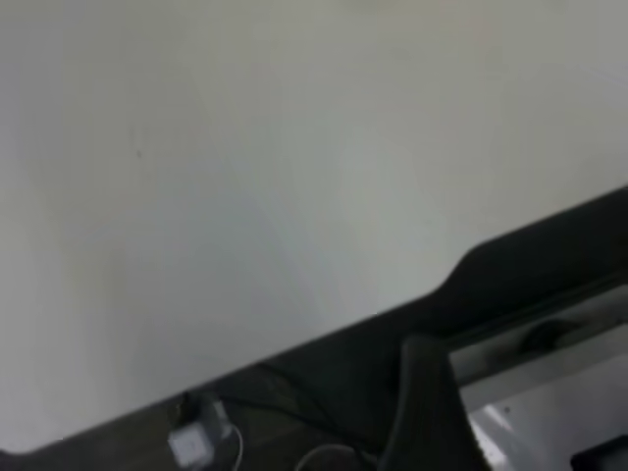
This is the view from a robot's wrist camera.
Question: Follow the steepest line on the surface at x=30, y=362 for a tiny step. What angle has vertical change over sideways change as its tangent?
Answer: approximately 0 degrees

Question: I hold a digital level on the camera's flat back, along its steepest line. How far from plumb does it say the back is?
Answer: approximately 89 degrees

